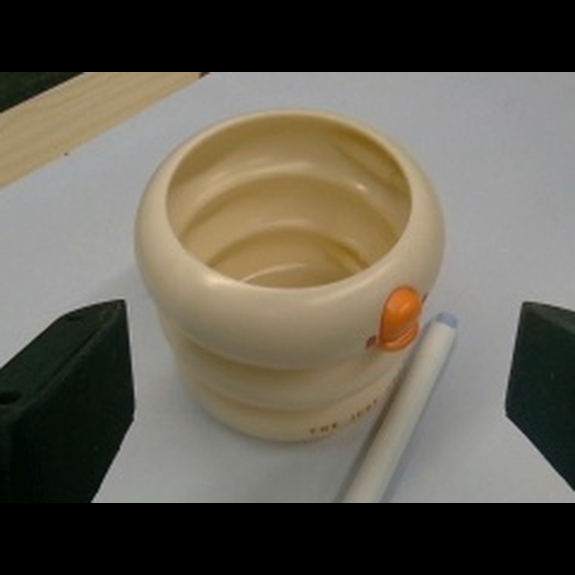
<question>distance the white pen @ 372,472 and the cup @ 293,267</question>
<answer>about 3.6 inches</answer>
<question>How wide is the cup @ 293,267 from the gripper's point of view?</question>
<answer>about 3.5 inches</answer>
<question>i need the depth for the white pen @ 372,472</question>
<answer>about 8.3 inches</answer>
